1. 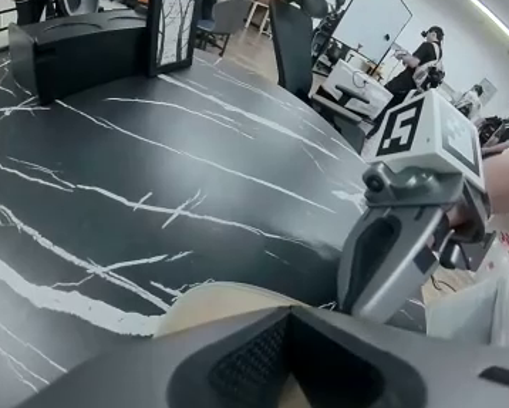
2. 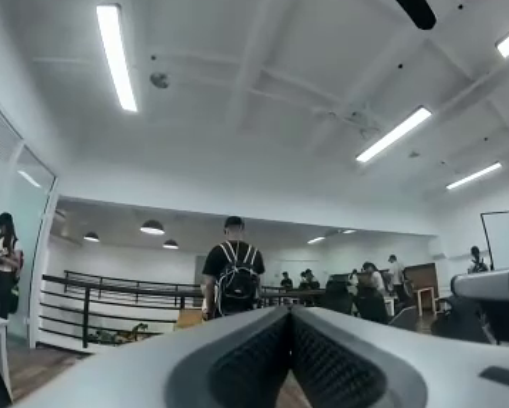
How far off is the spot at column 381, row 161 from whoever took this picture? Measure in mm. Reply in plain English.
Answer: The spot at column 381, row 161 appears at a camera distance of 3827 mm.
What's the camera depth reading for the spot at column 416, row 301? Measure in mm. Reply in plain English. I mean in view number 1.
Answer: From the lens, the spot at column 416, row 301 is about 221 mm away.
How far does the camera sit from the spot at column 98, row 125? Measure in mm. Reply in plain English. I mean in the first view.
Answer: The spot at column 98, row 125 sits 214 mm from the camera.
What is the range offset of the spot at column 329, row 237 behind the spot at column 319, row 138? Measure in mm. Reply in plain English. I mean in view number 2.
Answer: The spot at column 329, row 237 sits deeper in the scene than the spot at column 319, row 138, by 1316 mm.
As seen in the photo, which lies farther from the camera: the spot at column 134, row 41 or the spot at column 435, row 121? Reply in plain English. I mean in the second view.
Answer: Of the two, the spot at column 134, row 41 and the spot at column 435, row 121, the farther is the spot at column 435, row 121.
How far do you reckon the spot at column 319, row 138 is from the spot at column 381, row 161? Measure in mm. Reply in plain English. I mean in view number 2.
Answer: Measured in 3D, the distance from the spot at column 319, row 138 to the spot at column 381, row 161 is 1447 mm.
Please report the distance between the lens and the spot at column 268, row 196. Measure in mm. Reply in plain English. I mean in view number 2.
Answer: The spot at column 268, row 196 appears at a camera distance of 3555 mm.
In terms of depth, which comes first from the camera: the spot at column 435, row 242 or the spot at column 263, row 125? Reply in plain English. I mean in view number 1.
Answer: When the spot at column 435, row 242 and the spot at column 263, row 125 are compared by distance to the camera, the closer is the spot at column 435, row 242.
